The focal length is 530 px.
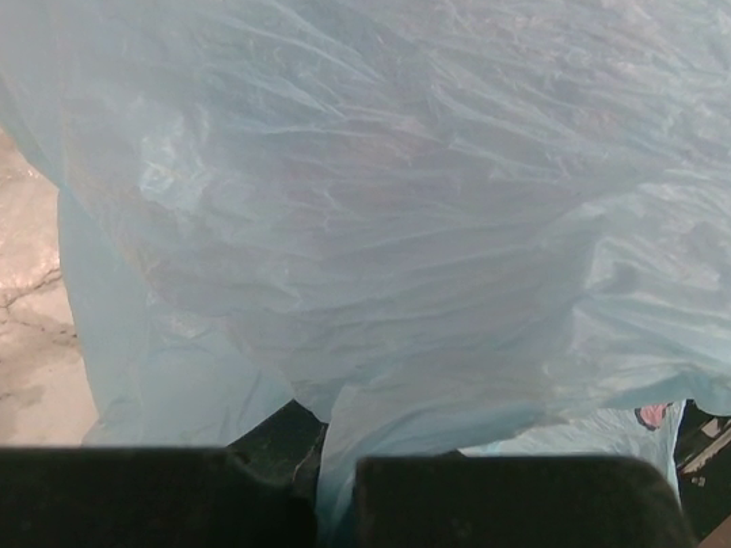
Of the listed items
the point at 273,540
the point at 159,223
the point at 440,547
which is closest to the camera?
the point at 440,547

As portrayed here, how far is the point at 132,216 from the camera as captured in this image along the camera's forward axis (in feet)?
0.626

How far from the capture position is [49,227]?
244 mm

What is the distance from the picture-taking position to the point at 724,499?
388 millimetres

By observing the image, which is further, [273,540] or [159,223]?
[159,223]

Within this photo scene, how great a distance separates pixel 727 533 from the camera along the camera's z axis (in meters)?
0.389

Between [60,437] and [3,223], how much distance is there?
0.100 metres

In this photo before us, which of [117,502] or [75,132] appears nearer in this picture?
[117,502]

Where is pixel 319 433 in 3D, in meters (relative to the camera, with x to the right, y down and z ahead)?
(-0.007, 0.026, 0.086)

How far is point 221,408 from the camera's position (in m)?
0.237

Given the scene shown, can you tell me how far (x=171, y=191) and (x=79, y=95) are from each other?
2.05 inches

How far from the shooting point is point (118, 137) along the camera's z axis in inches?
7.79

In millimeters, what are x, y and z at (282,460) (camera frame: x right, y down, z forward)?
(-12, 26, 73)

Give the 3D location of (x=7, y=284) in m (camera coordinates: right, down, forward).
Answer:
(-0.160, 0.005, 0.238)

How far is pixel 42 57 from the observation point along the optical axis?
0.691 feet

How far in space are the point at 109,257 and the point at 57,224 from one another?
29 millimetres

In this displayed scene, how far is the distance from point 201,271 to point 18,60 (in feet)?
0.390

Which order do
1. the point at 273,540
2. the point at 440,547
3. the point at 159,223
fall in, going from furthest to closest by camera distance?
the point at 159,223 > the point at 273,540 > the point at 440,547

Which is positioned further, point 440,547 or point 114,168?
point 114,168

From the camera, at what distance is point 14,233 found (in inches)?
9.42

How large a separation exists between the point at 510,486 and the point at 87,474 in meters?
0.026

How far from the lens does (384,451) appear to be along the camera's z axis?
7.9 cm
